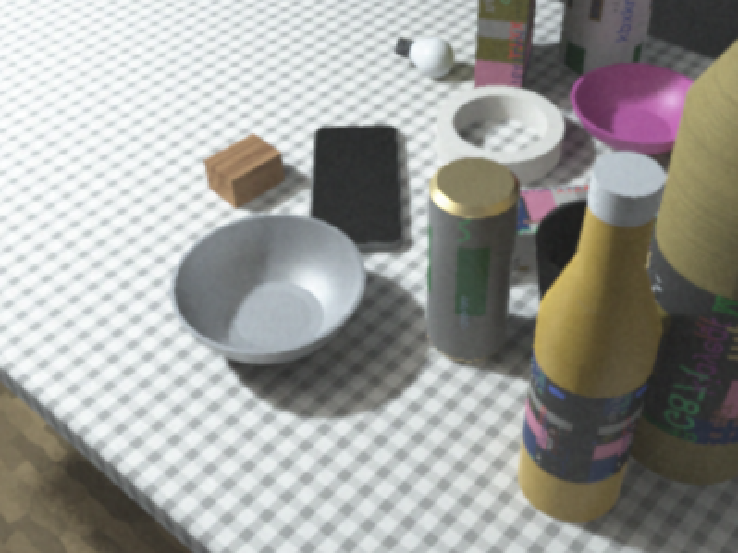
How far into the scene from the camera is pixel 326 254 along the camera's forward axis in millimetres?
682

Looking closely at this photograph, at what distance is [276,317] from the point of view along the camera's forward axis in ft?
2.201

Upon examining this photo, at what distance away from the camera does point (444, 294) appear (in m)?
0.602

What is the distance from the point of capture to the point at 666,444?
557 millimetres

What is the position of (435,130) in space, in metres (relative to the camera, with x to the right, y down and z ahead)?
(0.056, -0.122, 0.819)

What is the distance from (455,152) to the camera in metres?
0.762

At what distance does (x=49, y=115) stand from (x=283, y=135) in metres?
0.210

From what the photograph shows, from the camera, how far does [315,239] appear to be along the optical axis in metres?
0.685

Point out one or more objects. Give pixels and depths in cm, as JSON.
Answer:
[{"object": "can", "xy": [470, 256], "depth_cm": 57.0}, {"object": "bowl", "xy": [269, 287], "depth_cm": 69.0}, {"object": "bottle", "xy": [594, 350], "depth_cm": 45.7}]

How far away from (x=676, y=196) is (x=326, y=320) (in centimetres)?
27.4

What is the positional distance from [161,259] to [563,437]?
344 millimetres

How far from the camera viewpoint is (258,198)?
2.508 feet

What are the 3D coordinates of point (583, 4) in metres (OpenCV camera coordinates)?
(0.180, -0.228, 0.816)

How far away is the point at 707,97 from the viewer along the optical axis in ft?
1.409
